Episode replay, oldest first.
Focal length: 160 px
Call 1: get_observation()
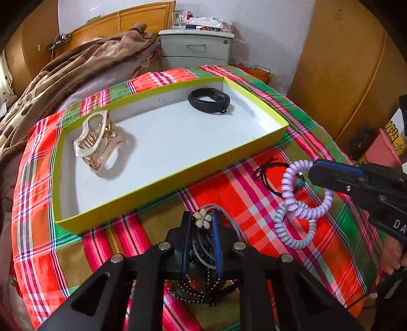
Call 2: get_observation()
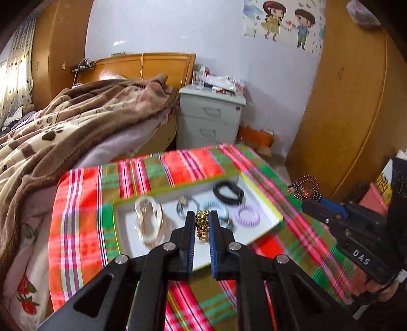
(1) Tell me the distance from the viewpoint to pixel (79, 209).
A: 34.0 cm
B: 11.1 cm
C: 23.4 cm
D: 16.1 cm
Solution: C
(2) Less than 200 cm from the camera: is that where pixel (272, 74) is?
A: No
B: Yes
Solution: B
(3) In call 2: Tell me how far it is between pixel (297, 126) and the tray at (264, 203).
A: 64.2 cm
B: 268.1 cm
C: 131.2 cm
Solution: C
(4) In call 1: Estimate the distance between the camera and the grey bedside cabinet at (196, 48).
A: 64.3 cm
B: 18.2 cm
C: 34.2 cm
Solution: A
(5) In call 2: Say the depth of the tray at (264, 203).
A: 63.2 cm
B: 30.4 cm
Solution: B
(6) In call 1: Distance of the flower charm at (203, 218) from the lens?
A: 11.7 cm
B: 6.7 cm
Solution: A
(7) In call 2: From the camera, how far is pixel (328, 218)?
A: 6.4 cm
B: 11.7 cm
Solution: B
